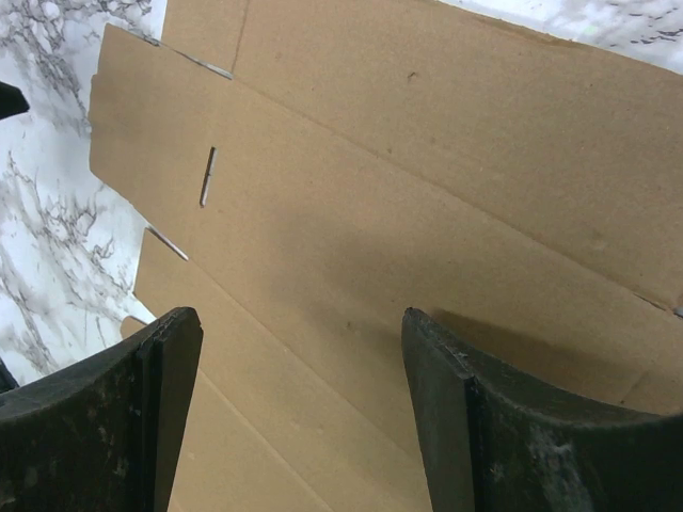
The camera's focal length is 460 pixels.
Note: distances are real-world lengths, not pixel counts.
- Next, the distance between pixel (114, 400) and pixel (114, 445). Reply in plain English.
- Pixel (114, 400) and pixel (114, 445) are 0.8 centimetres apart.
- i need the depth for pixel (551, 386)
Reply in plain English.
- The distance from the camera to pixel (551, 386) is 8.5 centimetres.
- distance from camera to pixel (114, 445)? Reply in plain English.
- Looking through the camera, pixel (114, 445) is about 8.4 centimetres away.
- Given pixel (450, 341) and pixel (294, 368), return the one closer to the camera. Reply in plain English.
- Of pixel (450, 341) and pixel (294, 368), the one in front from the camera's view is pixel (450, 341).
